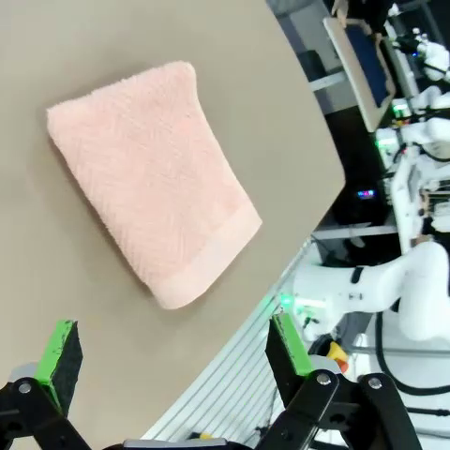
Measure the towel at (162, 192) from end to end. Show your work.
Real span ~ 24.9 cm
Opposite edges: (113, 83), (206, 290)
Span in pixels = sqrt((206 - 113)**2 + (290 - 83)**2) = 227 px
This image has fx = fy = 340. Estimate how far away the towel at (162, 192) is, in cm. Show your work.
Distance = focal length * real span / span in pixels = 340 * 24.9 / 227 = 37.3 cm
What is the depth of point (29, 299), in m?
0.32
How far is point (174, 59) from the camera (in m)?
0.48
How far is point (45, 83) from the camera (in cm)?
34.5
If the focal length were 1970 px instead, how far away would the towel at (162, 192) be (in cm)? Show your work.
Distance = focal length * real span / span in pixels = 1970 * 24.9 / 227 = 216.1 cm
